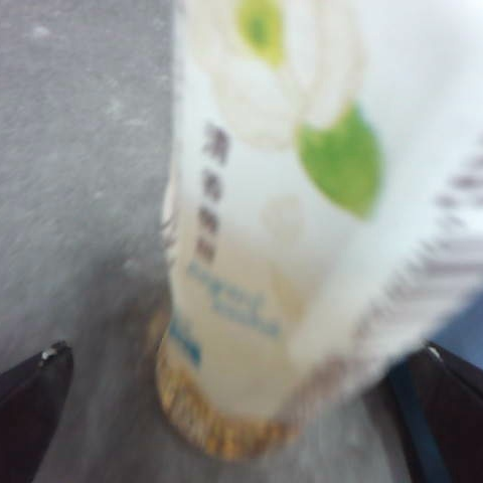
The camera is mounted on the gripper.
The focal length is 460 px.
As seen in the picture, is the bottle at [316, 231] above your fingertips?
yes

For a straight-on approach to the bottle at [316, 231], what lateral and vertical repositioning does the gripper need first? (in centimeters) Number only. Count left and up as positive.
[-1.0, +4.9]

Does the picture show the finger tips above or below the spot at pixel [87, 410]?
above

